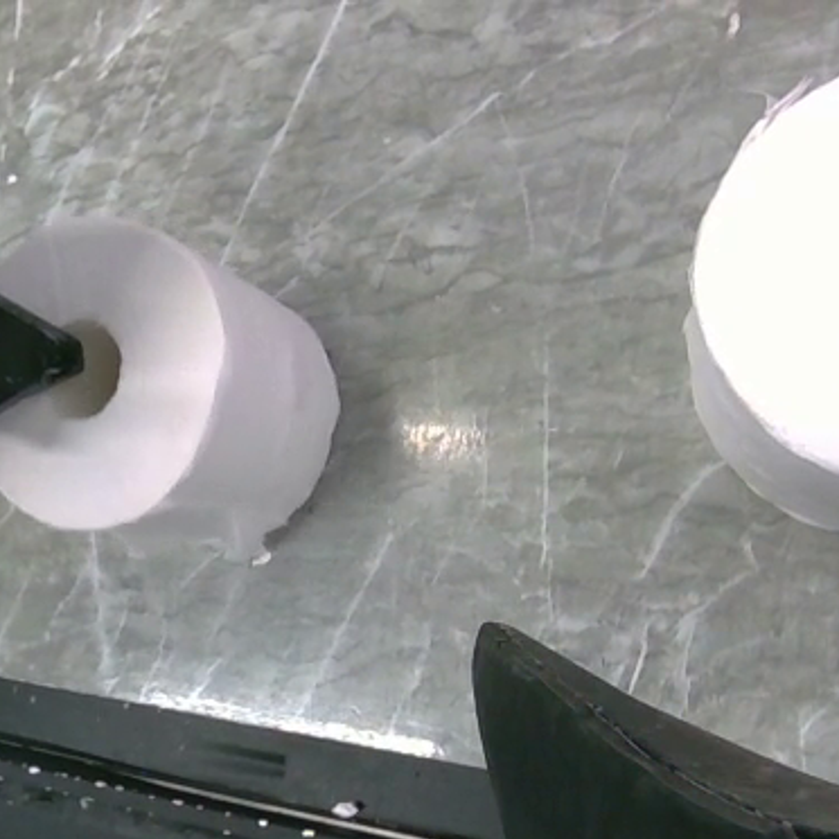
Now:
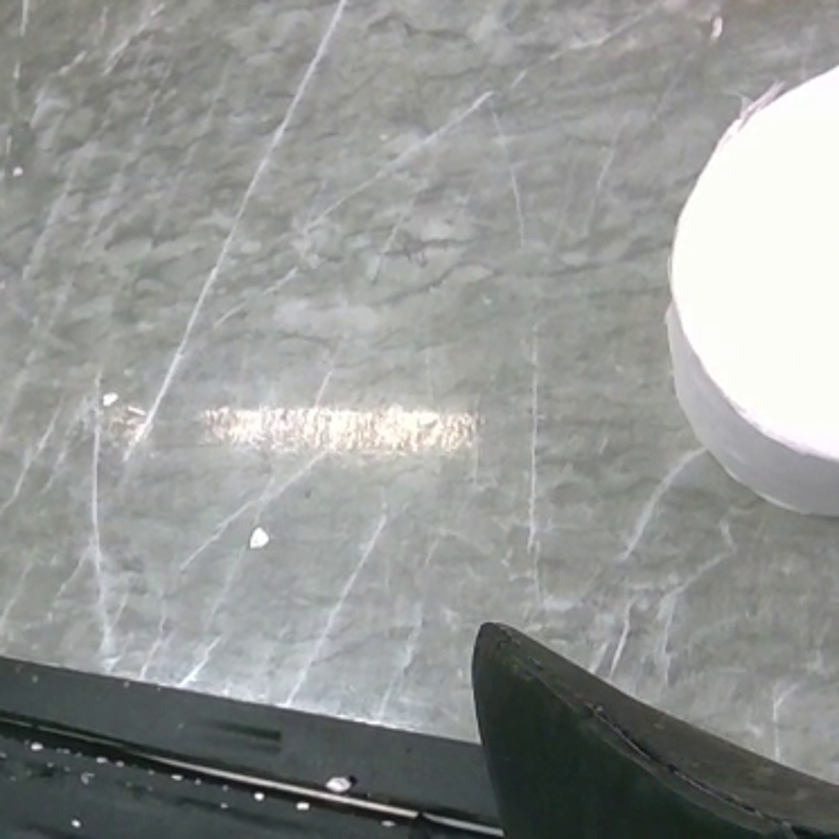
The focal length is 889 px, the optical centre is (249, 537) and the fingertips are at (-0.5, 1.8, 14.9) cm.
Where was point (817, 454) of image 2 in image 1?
out of view
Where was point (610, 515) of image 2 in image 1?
[626, 532]
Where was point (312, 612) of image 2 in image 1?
[316, 632]
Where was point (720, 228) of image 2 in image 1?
[745, 234]
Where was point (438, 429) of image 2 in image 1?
[446, 443]
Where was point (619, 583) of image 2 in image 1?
[636, 602]
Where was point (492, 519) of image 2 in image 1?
[503, 536]
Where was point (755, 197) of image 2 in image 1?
[782, 200]
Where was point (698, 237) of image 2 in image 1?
[722, 241]
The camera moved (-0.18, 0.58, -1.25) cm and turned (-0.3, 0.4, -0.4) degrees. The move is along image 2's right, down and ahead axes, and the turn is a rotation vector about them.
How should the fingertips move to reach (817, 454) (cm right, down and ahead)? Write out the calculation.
Match in image 1: out of view, so can't triangulate
Depth by eye ≈ 22.0 cm
Right of the camera ≈ 14.2 cm
Down from the camera ≈ -2.1 cm
Offset = (right, down, depth) - fingertips = (14.2, -2.1, 22.0) - (-0.5, 1.8, 14.9) = (14.7, -3.9, 7.1) cm
Is that point where the fingertips would close? no
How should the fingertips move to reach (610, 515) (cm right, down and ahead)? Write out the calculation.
Match in image 1: (626, 532)
Lens distortion: small, but the shift is too small to rely on once the turn is undone
Depth by eye ≈ 33.3 cm
Right of the camera = (x - centre x) × depth / focal length = (610 - 249) × 33.3 / 889 = 13.5 cm
Down from the camera = (y - centre y) × depth / focal length = (515 - 537) × 33.3 / 889 = -0.8 cm
Offset = (right, down, depth) - fingertips = (13.5, -0.8, 33.3) - (-0.5, 1.8, 14.9) = (14.0, -2.6, 18.4) cm
Is that point where the fingertips would close? no
